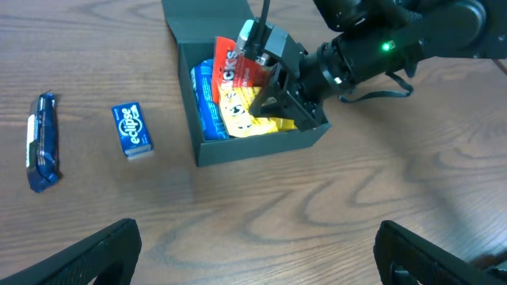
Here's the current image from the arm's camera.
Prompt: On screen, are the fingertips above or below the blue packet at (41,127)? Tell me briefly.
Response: The fingertips appear below the blue packet at (41,127) in the image.

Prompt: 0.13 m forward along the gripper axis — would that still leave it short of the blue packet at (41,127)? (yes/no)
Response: yes

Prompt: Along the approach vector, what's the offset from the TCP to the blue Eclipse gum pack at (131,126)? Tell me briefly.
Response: Roughly 0.274 m.

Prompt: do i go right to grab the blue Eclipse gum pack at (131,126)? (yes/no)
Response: no

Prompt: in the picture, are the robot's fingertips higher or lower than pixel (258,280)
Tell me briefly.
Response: In the picture, the robot's fingertips appear higher than pixel (258,280).

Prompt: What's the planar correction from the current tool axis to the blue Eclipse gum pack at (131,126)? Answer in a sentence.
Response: Move 0.181 m to the left and 0.071 m down.

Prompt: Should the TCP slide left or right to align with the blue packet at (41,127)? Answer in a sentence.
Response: I'd say left.

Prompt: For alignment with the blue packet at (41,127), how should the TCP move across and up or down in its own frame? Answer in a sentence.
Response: The alignment correction needed for the blue packet at (41,127) in the end effector's frame is 0.285 m to the left and 0.060 m down.

